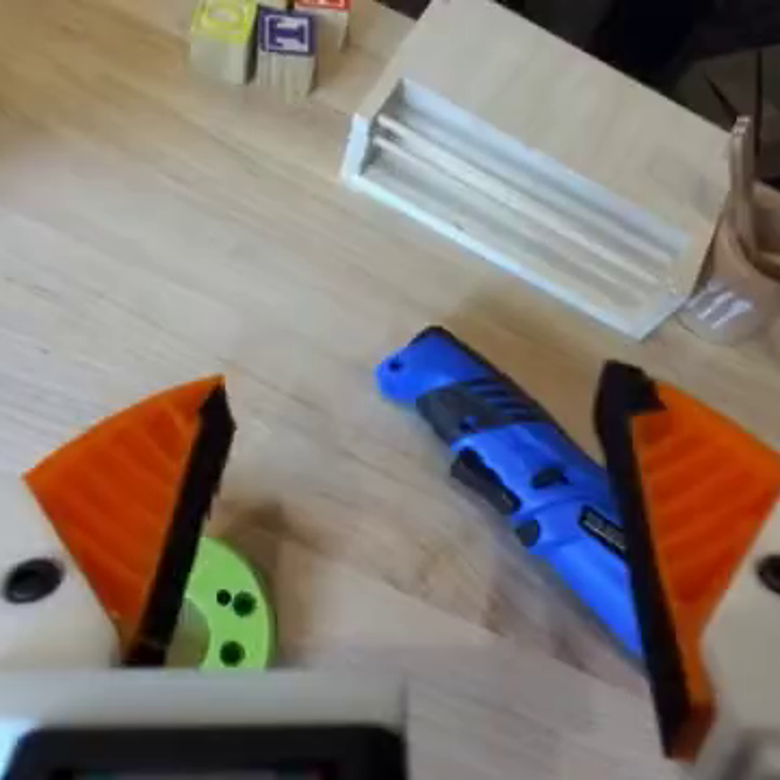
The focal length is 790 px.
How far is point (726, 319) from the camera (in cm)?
42.9
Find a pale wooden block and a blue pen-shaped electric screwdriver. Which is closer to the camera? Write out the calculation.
Pale wooden block: pixel (224, 66), depth ≈ 44.6 cm
Blue pen-shaped electric screwdriver: pixel (523, 464), depth ≈ 35.3 cm
Compare the depths: 35.3 < 44.6
Answer: blue pen-shaped electric screwdriver
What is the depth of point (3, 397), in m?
0.359
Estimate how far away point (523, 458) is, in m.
0.354
